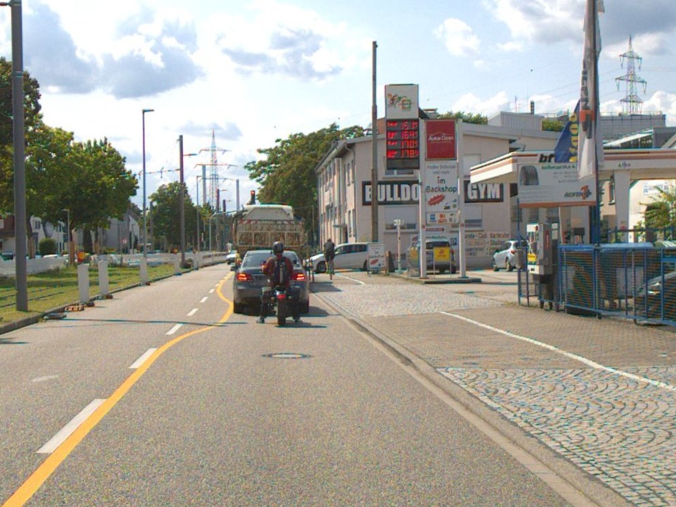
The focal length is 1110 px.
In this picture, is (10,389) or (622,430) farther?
(10,389)

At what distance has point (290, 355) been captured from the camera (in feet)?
52.8

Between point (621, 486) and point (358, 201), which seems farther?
point (358, 201)

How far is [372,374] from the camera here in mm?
13482

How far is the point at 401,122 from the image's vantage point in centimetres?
4386

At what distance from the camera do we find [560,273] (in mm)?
23741

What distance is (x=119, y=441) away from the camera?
868cm

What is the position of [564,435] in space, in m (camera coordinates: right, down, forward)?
(1.78, 1.37, 8.89)

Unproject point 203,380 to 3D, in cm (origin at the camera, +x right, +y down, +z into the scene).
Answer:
(-155, 139, 1276)

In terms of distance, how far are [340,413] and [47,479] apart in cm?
367

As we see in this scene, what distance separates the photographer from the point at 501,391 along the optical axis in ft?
38.3

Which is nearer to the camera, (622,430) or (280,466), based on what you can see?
(280,466)

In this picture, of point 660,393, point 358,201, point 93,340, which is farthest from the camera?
point 358,201

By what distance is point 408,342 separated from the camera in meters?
17.5

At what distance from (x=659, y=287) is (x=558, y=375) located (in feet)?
18.5

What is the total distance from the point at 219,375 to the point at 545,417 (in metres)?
4.85

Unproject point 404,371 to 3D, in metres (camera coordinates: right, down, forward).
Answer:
(0.83, 1.40, 13.99)

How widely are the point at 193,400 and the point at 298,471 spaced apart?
12.4 feet

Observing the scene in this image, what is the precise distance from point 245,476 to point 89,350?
34.2 ft

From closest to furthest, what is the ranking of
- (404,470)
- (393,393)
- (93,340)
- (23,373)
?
1. (404,470)
2. (393,393)
3. (23,373)
4. (93,340)

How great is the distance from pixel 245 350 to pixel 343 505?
33.8 ft

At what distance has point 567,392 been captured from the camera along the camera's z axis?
11.3m

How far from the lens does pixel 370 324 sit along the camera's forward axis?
21.8 m
